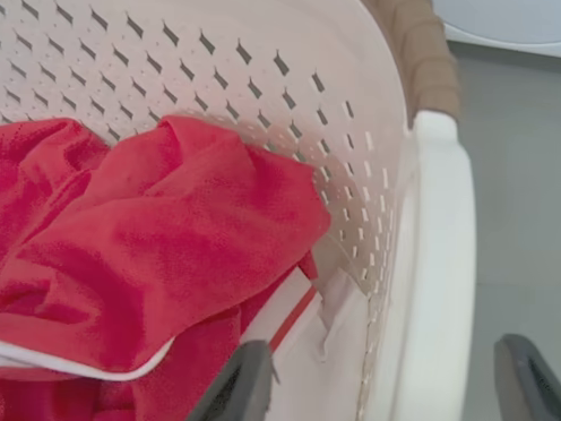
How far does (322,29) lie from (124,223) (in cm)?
9.0

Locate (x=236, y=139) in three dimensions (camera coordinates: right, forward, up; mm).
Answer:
(-15, 219, 25)

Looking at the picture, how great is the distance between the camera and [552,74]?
26.5 centimetres

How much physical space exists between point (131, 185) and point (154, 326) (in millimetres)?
56

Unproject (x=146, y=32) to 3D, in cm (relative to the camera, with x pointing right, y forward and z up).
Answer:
(-4.3, 20.8, 5.8)

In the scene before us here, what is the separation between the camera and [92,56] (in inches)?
8.82

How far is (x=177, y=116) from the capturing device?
0.751 feet

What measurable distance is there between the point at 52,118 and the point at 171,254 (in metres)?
0.092

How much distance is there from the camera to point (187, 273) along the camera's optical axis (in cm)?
19.9

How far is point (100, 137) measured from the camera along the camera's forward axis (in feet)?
0.836

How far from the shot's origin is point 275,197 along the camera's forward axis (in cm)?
21.6

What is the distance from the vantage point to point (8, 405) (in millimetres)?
188

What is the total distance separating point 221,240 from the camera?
20.3 cm

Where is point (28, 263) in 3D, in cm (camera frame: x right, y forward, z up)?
(-8.4, 20.4, -1.9)

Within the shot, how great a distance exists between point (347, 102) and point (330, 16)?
0.093 feet

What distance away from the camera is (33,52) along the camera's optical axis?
22.9 centimetres

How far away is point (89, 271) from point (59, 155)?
0.067 m

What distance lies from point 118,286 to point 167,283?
0.054ft
